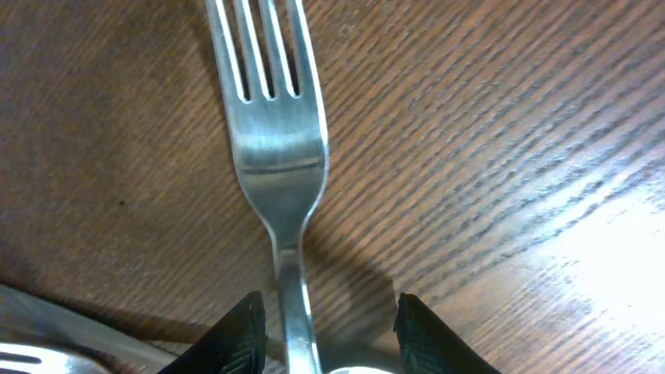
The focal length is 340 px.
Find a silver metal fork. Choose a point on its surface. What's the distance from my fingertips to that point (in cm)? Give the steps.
Where the fingertips would meet: at (328, 309), depth ≈ 9.5 cm
Silver metal fork: at (276, 135), depth ≈ 9.4 cm
Ahead = object depth − fingertip depth = 9.4 − 9.5 = -0.1 cm
Right of the fingertips ≈ -1.4 cm
Down from the fingertips ≈ -4.9 cm
Distance = √(ahead² + right² + down²) = √((-0.1)² + (-1.4)² + (-4.9)²) = 5.1 cm
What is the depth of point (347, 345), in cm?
10.6
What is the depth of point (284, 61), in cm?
9.1
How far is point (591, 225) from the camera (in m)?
0.096
